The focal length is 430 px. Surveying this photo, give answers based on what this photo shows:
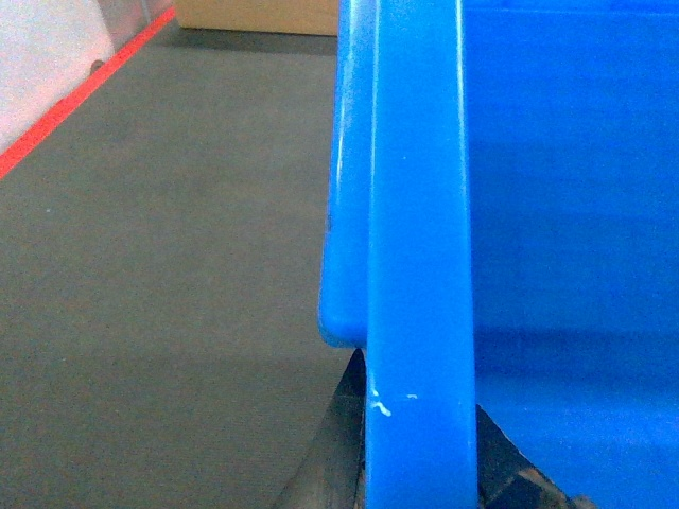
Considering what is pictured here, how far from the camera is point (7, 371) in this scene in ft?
1.288

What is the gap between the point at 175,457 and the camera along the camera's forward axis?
0.330 m

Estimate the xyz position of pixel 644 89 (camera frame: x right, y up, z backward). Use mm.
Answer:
(169, 100, -243)

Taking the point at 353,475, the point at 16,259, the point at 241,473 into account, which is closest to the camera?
the point at 353,475

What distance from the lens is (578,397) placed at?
0.721 ft

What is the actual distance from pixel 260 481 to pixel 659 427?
0.839 ft

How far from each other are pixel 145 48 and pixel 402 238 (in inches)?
40.55

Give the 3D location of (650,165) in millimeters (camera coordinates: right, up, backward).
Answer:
(170, 55, -238)

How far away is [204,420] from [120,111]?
2.013 ft

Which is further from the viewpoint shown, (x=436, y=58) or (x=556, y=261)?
(x=556, y=261)

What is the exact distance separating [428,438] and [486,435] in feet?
0.037

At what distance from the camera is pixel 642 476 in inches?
8.10

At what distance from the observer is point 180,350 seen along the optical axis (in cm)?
40.0

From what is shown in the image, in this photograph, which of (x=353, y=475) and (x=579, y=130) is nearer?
(x=353, y=475)

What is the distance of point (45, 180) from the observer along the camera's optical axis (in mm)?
588

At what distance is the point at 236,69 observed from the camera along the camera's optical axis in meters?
0.832

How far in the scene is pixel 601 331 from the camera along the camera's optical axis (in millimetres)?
226

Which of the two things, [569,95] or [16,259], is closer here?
[569,95]

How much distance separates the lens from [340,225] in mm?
82

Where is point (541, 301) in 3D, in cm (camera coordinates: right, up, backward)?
(10.3, -2.0, -22.8)

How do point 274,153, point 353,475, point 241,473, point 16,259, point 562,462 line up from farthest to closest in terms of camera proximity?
1. point 274,153
2. point 16,259
3. point 241,473
4. point 562,462
5. point 353,475

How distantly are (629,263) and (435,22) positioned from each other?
0.216m

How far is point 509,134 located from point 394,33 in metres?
0.196
